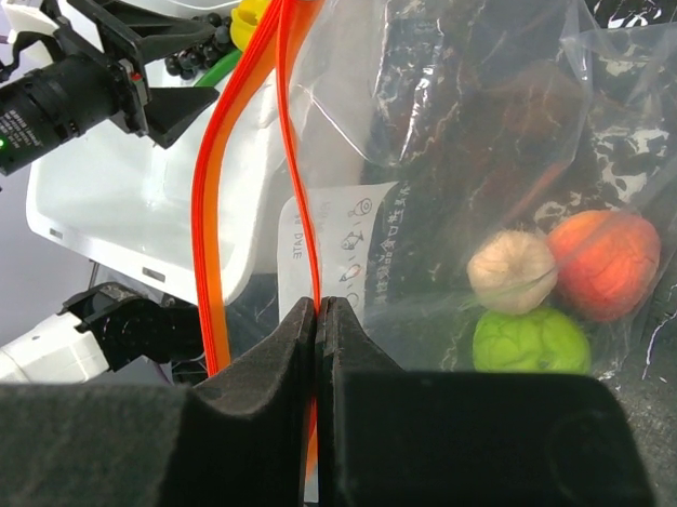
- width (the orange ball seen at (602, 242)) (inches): 2
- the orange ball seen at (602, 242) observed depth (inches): 10
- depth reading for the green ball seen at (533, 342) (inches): 10
